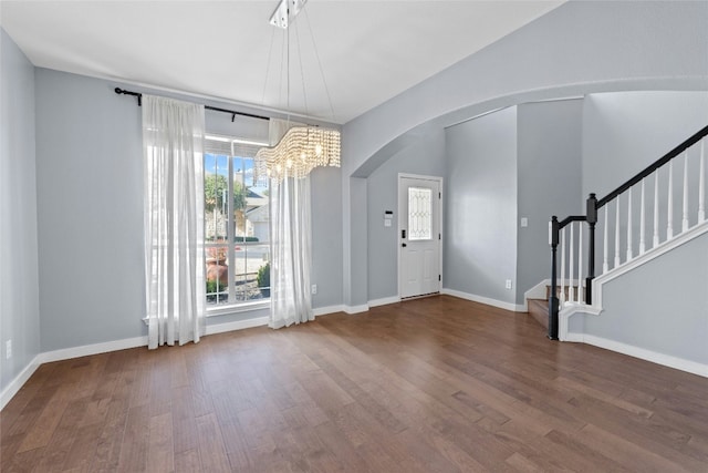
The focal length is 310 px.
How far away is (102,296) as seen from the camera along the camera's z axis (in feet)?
10.6

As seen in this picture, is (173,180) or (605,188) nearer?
(173,180)

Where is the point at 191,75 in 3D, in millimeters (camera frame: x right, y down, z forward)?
(-1645, -1629, 3166)

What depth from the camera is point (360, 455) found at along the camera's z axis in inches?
70.5

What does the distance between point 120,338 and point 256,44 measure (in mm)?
3262

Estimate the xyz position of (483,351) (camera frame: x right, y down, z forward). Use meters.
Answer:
(1.35, 1.20, 3.25)

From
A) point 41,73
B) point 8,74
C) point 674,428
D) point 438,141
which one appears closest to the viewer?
point 674,428

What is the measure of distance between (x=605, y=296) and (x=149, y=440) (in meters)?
4.20

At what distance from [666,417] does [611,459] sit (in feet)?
2.56

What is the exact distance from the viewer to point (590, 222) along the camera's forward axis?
3.44 m

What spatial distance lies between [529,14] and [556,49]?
33 cm

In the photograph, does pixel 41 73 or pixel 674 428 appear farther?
pixel 41 73

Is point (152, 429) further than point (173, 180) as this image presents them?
No

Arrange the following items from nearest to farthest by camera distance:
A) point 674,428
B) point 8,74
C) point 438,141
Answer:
point 674,428, point 8,74, point 438,141

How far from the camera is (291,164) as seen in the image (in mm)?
2693

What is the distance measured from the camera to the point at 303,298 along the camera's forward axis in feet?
14.0

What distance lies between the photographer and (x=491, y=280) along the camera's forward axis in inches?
203

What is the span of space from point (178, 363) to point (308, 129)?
2532mm

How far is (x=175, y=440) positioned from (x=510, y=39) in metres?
3.69

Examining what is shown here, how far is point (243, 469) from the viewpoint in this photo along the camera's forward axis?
1.70 m

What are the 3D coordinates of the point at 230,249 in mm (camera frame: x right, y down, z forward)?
(-1572, 169, 3975)

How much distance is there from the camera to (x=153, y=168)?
133 inches

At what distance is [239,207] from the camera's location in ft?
13.2
